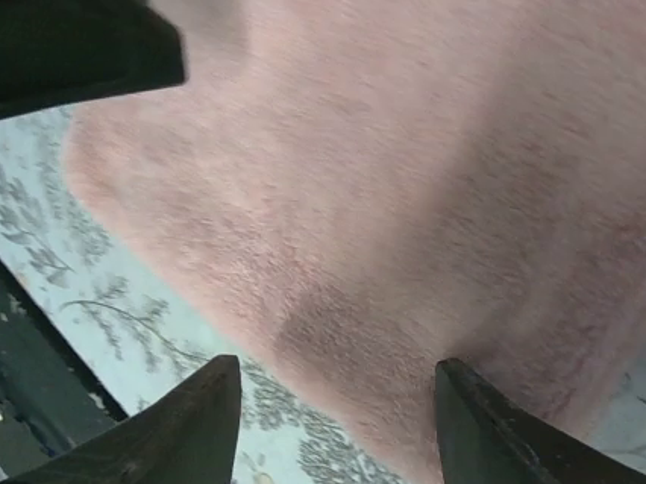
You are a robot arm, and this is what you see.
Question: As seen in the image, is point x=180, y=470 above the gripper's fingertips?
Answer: No.

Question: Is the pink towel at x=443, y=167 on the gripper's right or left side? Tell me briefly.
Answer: Right!

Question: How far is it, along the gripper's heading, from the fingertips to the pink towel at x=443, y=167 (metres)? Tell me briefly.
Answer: 0.037 m from the fingertips.

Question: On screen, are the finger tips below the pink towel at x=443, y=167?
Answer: Yes.

